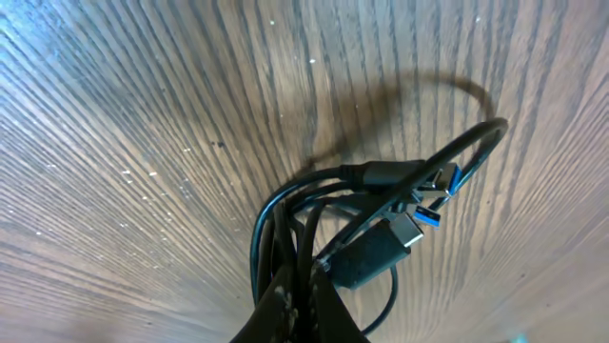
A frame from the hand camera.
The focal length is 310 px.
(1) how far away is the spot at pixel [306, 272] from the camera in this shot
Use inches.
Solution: From the lens, the spot at pixel [306, 272] is about 3.5 inches away.
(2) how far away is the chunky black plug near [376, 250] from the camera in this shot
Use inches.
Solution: From the lens, the chunky black plug near [376, 250] is about 4.4 inches away.
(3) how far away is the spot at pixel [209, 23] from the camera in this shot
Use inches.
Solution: From the lens, the spot at pixel [209, 23] is about 3.7 inches away.
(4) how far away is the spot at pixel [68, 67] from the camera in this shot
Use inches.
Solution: From the lens, the spot at pixel [68, 67] is about 3.8 inches away.
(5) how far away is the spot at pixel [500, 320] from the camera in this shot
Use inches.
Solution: From the lens, the spot at pixel [500, 320] is about 21.3 inches away.
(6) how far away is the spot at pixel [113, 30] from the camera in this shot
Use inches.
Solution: From the lens, the spot at pixel [113, 30] is about 3.6 inches away.
